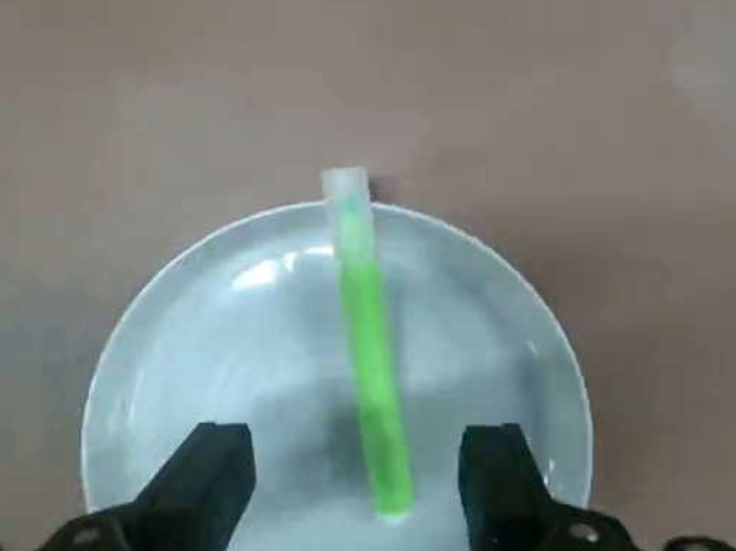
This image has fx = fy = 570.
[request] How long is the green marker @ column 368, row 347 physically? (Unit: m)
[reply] 0.136
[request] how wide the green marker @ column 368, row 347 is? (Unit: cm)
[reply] 1.7
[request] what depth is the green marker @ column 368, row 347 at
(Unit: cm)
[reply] 20.9
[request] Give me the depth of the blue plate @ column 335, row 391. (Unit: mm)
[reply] 218
